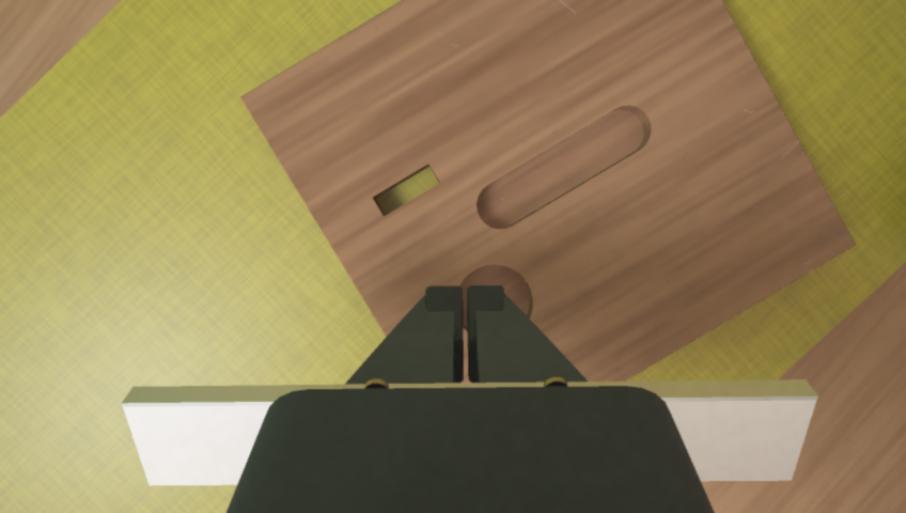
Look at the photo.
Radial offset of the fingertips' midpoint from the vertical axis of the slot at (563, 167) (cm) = 5.2
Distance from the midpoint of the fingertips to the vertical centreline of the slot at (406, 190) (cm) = 3.7
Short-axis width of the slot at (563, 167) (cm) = 1.5
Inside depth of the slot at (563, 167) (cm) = 0.7
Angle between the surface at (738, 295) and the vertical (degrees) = 90
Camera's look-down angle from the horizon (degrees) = 86
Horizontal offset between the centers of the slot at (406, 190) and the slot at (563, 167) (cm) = 5.1
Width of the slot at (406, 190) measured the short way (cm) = 0.7
